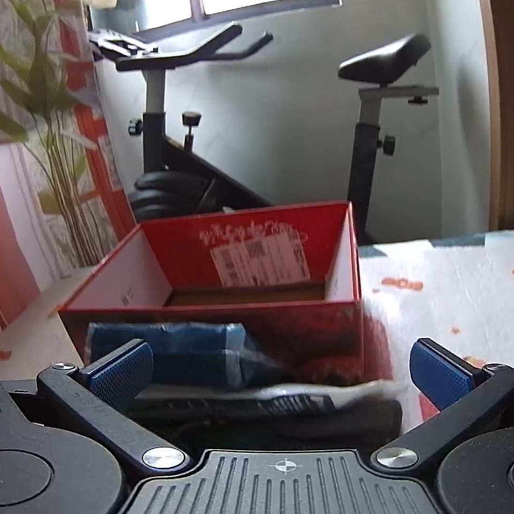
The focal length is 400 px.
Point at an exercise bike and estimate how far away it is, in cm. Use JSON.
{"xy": [177, 182], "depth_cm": 106.6}
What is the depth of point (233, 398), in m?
0.268
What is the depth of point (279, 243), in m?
0.532
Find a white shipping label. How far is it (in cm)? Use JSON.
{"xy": [274, 259], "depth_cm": 54.2}
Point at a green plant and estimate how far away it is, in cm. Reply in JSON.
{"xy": [32, 79], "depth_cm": 64.1}
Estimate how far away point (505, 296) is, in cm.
46.1
